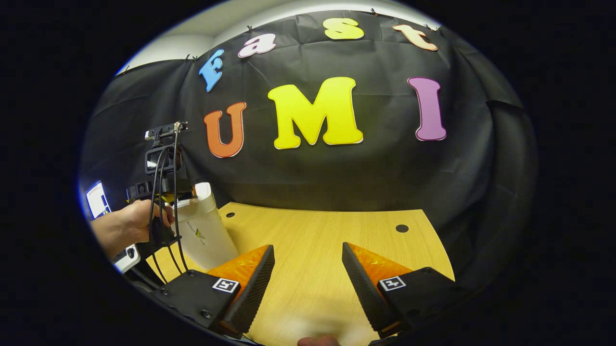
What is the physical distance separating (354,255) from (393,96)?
604 mm

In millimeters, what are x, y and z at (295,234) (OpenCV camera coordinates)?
(-51, 253, 561)

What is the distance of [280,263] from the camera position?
41.8 centimetres

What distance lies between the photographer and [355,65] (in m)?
0.446

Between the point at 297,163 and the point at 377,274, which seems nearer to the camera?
the point at 377,274

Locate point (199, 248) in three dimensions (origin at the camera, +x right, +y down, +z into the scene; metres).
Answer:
(-0.308, 0.226, 0.308)

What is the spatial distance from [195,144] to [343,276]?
960 mm

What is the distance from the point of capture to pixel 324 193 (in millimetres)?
668

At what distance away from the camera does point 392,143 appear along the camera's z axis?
50.6cm

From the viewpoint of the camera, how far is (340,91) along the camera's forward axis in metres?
0.488

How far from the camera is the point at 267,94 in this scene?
55.7 cm

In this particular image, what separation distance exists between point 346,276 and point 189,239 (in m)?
0.449

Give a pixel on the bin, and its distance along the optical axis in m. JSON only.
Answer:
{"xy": [204, 230], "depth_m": 0.318}

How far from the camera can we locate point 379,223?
571 mm

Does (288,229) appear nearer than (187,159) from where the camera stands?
Yes

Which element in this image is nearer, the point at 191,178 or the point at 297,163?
the point at 297,163

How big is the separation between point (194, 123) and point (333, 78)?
2.504 ft

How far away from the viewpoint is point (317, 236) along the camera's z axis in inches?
21.41
